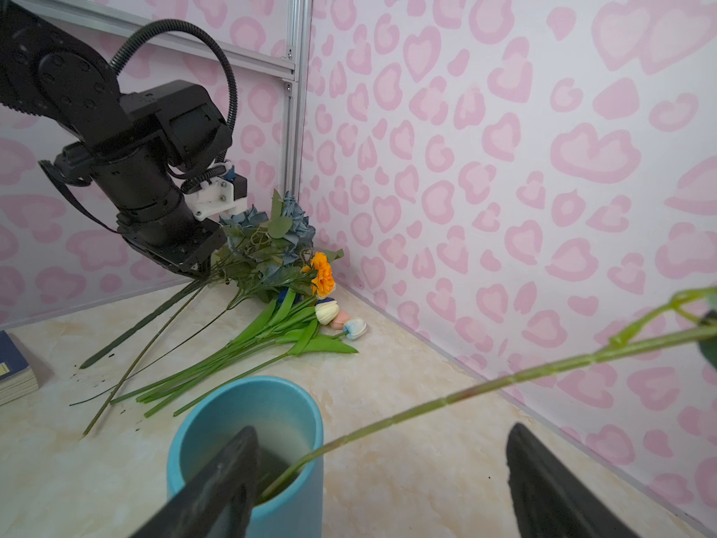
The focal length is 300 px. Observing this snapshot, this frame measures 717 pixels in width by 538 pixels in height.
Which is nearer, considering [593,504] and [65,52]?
[593,504]

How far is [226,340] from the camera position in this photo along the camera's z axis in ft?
1.67

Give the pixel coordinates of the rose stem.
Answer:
(420, 409)

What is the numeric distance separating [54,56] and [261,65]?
459 mm

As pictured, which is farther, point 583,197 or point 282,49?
point 282,49

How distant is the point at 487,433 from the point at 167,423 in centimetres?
42.3

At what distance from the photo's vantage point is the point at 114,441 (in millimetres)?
354

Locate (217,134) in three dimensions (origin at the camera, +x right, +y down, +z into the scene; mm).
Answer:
(-148, -133, 332)

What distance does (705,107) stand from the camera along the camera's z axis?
30.2 centimetres

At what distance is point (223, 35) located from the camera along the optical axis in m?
0.58

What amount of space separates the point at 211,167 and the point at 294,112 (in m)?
0.39

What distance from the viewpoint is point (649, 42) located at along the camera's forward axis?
0.32m

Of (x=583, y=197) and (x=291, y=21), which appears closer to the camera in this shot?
(x=583, y=197)

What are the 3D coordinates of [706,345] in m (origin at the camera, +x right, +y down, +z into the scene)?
(0.092, 0.019, 0.072)

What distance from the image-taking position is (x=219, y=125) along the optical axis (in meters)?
0.33

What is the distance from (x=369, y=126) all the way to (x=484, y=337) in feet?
1.45

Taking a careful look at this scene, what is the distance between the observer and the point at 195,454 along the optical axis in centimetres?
16.0

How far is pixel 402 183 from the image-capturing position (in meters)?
0.58
